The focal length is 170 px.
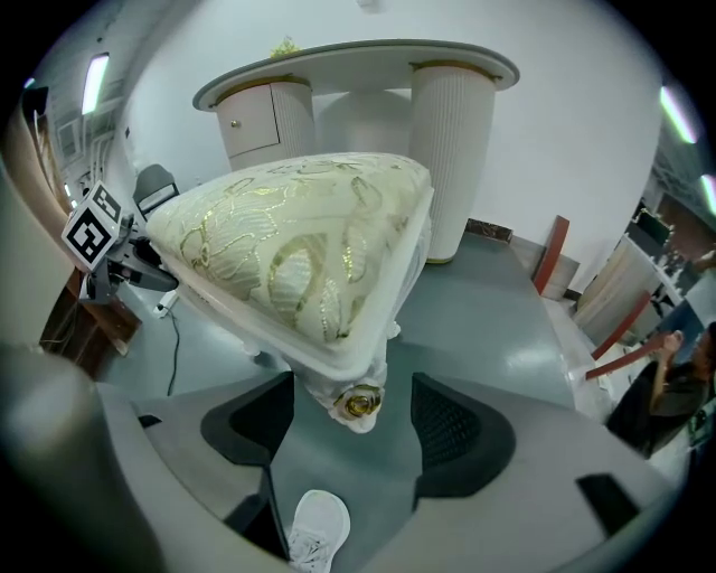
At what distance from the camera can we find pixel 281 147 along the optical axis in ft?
1.532

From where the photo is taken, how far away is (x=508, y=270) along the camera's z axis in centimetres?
68.7

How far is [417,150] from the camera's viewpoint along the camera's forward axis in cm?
45.2

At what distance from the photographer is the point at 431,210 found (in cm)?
55.2

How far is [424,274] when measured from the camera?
64.3cm

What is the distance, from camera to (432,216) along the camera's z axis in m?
0.562

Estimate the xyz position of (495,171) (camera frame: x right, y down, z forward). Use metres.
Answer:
(0.743, -0.642, 0.630)

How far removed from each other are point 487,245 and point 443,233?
19.23 inches

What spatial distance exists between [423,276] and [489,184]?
712 mm

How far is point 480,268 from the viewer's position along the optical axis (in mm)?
681

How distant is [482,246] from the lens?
32.00 inches

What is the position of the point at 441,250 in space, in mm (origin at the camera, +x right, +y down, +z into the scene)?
(359, -176, 648)

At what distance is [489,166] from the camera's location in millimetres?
623

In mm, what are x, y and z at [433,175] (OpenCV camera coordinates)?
(260, -390, 465)
